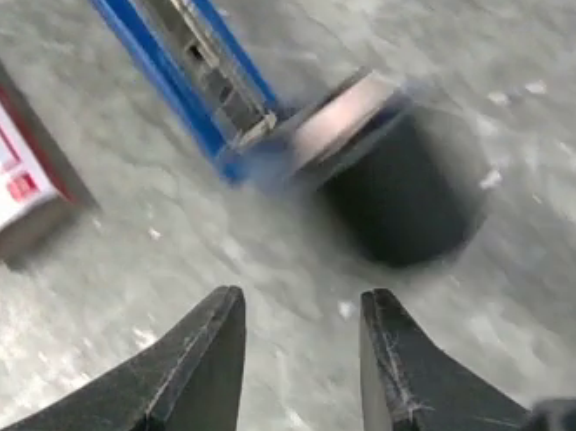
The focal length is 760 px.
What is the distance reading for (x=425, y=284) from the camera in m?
0.257

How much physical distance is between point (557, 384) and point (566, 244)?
4.7 centimetres

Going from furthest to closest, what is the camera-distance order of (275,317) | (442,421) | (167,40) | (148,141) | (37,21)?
(37,21) → (148,141) → (275,317) → (167,40) → (442,421)

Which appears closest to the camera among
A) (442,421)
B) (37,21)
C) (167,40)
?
(442,421)

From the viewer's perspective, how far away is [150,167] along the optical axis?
297 mm

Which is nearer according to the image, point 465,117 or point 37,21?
point 465,117

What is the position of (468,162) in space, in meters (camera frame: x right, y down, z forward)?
(0.065, -0.019, 0.266)

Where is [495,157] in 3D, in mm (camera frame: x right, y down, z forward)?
(74, -21, 264)

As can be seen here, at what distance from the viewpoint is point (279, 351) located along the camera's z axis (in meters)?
0.262

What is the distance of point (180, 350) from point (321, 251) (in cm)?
16.1

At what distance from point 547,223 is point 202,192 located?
0.126 metres

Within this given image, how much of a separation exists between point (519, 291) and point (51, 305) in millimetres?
171

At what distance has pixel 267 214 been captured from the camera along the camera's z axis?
27.9 centimetres

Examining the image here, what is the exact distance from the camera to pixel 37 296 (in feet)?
0.957

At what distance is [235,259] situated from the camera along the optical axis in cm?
27.6

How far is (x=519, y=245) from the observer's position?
0.829 feet

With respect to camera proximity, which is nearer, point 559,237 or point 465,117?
point 559,237

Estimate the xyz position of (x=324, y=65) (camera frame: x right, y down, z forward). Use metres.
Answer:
(0.015, -0.058, 0.292)

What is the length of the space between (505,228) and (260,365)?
97mm

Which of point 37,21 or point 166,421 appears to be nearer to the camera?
point 166,421

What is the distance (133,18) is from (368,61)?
91 mm

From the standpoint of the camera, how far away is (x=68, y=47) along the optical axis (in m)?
0.325

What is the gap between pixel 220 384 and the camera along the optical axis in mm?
125
